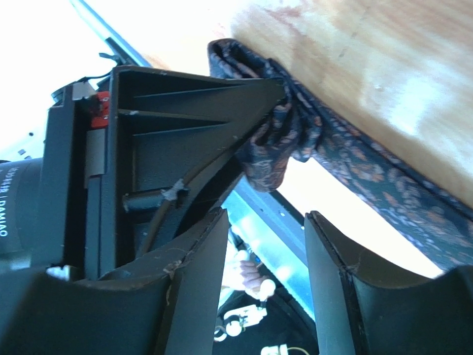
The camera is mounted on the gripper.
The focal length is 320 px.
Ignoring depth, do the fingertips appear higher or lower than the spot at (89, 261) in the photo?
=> higher
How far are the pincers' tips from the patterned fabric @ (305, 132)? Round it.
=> 0.05 m
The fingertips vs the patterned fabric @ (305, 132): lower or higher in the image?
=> lower
